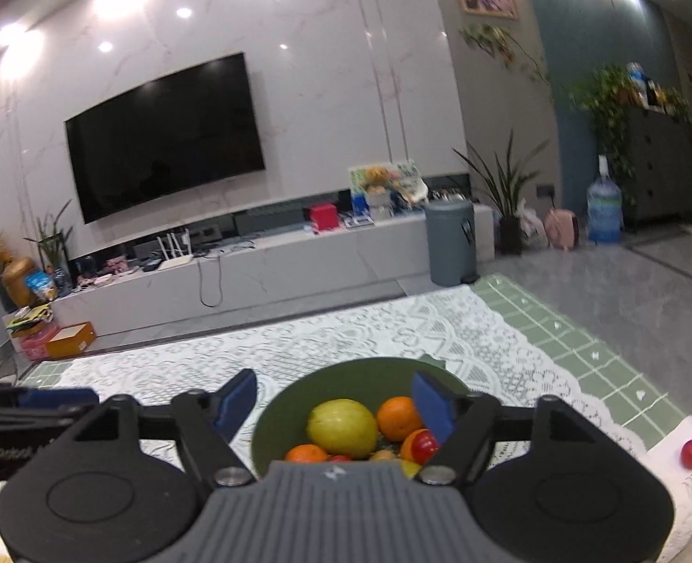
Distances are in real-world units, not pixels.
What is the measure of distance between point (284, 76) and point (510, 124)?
56.44 inches

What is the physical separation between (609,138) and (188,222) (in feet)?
9.68

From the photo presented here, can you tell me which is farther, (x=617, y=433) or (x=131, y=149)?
(x=131, y=149)

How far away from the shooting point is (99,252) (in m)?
1.93

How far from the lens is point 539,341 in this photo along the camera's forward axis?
0.46 meters

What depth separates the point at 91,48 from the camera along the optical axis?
4.692 feet

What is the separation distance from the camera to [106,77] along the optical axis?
1524 mm

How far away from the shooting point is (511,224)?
6.312 feet

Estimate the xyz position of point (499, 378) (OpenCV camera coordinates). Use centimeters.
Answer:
(19.9, 12.4, 40.7)

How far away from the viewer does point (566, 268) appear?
5.491ft

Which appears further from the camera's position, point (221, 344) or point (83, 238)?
point (83, 238)

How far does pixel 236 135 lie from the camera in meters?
1.72

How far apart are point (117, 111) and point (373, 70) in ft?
5.01

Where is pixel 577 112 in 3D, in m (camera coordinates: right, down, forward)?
(1.682, -1.234, 1.907)

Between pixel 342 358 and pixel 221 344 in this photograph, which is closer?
pixel 342 358

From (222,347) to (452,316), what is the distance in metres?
0.42

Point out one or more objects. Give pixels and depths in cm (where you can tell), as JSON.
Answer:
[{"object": "small red fruit", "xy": [425, 443]}, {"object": "yellow-green fruit", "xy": [341, 427], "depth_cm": 30.8}, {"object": "white sheet", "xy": [668, 483]}, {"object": "green bowl", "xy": [355, 375], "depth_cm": 36.4}]

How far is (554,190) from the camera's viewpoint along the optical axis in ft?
6.96
